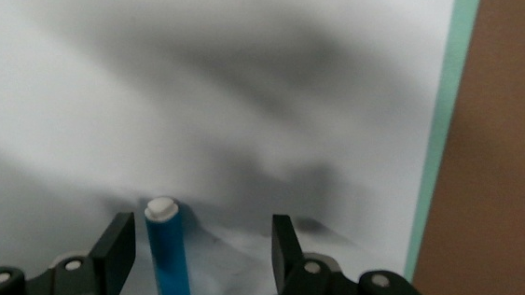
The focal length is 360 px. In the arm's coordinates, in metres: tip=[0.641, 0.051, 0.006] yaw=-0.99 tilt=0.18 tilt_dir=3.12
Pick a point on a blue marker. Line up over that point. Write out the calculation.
Blue marker: at (170, 268)
Spot straight below the gripper: (207, 222)
Gap right in the image ≈ -0.015 m
Gap up in the image ≈ -0.016 m
Image right, in the arm's axes = (cos(yaw), sin(yaw)) = (cos(-0.99), sin(-0.99)) = (0.549, -0.836)
Image up, in the arm's axes = (-sin(yaw), cos(yaw)) = (0.836, 0.549)
Move = gap right × image right + gap up × image up = -0.015 × (0.549, -0.836) + (-0.016) × (0.836, 0.549) = (-0.022, 0.004) m
New position = tip + move = (0.641, 0.051) + (-0.022, 0.004) = (0.619, 0.055) m
Length of the move = √((-0.022)² + 0.004²) = 0.022 m
Lined up to begin with (within 0.02 m)? 0.022 ≥ 0.02, so no
